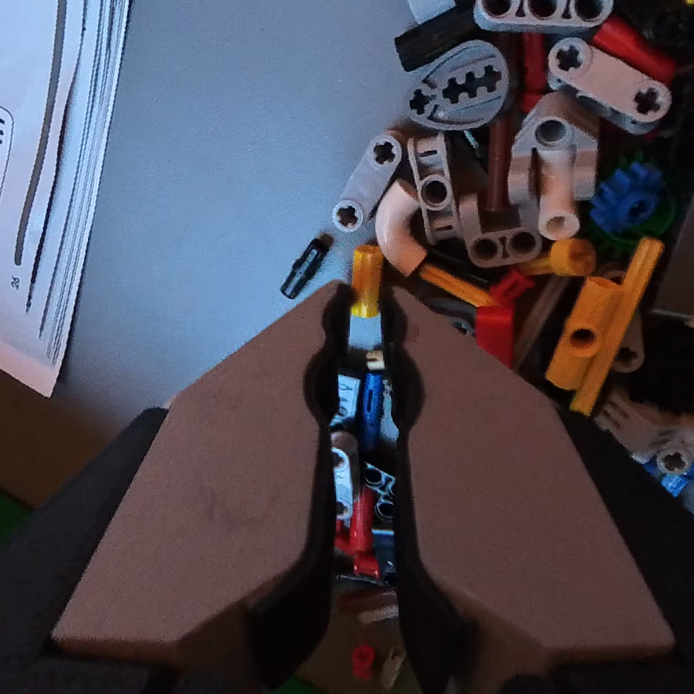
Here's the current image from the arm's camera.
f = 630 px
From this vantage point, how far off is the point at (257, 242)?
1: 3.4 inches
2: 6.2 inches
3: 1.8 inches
2: 6.2 inches
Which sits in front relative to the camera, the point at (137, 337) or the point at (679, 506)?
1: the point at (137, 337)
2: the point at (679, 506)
2: the point at (679, 506)
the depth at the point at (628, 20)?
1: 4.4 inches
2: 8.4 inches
1: 4.4 inches
